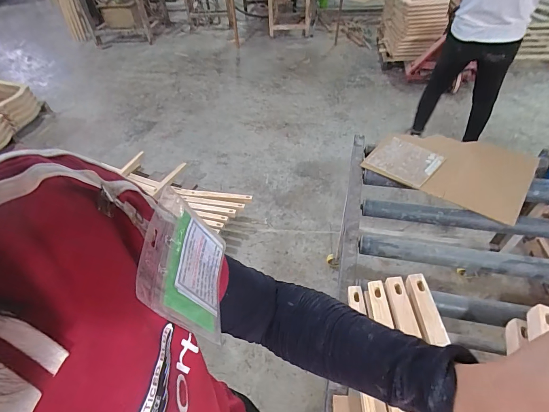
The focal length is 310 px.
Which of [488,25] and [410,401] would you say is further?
[488,25]

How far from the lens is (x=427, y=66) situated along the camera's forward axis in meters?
2.27

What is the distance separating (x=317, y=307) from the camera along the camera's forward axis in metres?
0.30

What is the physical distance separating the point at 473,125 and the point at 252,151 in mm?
1473

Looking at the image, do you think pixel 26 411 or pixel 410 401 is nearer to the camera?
pixel 26 411

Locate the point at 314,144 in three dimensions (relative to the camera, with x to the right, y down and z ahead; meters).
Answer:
(0.289, -0.441, 2.246)

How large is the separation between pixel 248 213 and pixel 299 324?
157.6 cm

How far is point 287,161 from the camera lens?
7.403ft

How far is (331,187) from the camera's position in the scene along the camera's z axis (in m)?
2.02

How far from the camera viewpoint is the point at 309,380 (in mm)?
1240

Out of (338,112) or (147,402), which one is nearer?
(147,402)

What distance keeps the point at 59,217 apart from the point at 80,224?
0.035 feet

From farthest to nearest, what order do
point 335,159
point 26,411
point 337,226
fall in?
1. point 335,159
2. point 337,226
3. point 26,411

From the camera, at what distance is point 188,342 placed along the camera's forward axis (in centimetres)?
23.8

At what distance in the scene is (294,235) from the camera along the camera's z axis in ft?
5.74

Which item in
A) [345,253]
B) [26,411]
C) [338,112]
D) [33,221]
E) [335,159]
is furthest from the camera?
[338,112]

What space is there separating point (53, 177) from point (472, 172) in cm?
110.0

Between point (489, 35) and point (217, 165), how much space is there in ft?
5.38

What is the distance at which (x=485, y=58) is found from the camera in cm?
143.2

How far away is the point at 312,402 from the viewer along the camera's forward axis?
1195 mm

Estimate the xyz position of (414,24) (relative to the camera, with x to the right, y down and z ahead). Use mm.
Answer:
(1019, -1313, 2262)

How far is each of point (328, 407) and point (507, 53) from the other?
158.0cm

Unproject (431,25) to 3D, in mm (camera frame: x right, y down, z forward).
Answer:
(1112, -1282, 2213)
